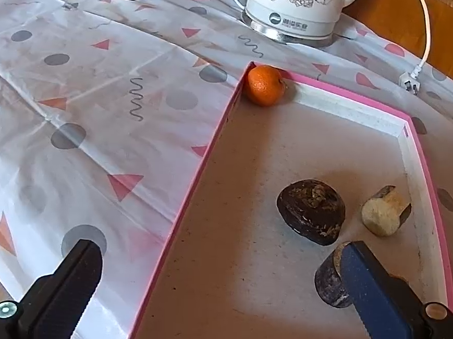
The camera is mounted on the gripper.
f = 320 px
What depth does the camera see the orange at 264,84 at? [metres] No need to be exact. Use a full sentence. In this image, the depth of the orange at 264,84 is roughly 0.28 metres.
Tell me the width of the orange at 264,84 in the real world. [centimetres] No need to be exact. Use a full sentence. To fit around the orange at 264,84, the fingers should spread 4 centimetres.
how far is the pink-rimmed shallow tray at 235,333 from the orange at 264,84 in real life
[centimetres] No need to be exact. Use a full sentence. Measured in 3D, the distance from the orange at 264,84 to the pink-rimmed shallow tray at 235,333 is 21 centimetres.
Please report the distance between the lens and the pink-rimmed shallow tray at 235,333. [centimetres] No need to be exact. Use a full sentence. The distance from the camera to the pink-rimmed shallow tray at 235,333 is 15 centimetres.
